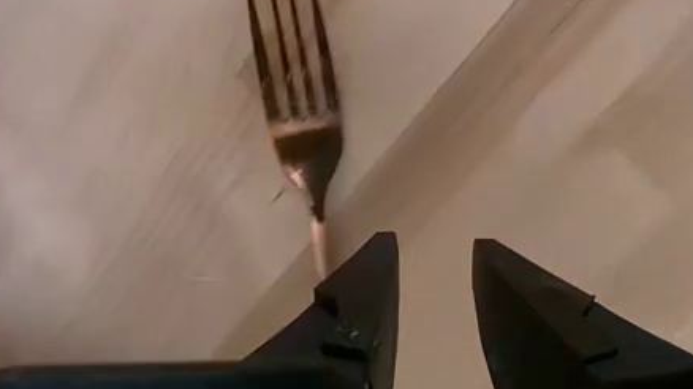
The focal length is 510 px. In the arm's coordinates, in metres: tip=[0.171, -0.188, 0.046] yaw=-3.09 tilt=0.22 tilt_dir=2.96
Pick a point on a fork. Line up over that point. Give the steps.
Fork: at (295, 98)
Going straight down, the gripper lands at: (378, 155)
Offset right in the picture ≈ -0.026 m
Offset up in the picture ≈ 0.021 m
Picture right, in the arm's axes = (cos(yaw), sin(yaw)) = (cos(-3.09), sin(-3.09)) = (-0.999, -0.052)
Picture up, in the arm's axes = (-sin(yaw), cos(yaw)) = (0.052, -0.999)
Move = offset right × picture right + offset up × picture up = -0.026 × (-0.999, -0.052) + 0.021 × (0.052, -0.999) = (0.027, -0.020) m
Target = tip + move = (0.171, -0.188) + (0.027, -0.020) = (0.198, -0.208) m
Length of the move = √(0.027² + (-0.020)²) = 0.034 m
Already lined up (within 0.02 m)? 0.034 ≥ 0.02, so no
